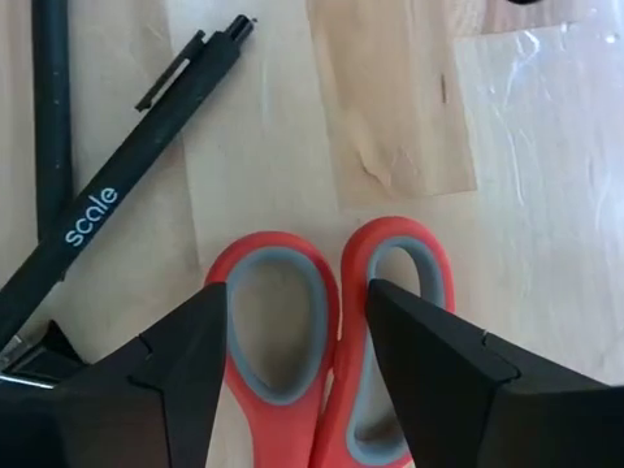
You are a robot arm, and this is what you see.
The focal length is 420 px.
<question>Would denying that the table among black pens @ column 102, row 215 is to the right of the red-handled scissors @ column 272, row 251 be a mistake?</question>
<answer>no</answer>
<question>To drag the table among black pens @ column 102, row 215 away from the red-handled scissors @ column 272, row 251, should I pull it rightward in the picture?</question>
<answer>no</answer>
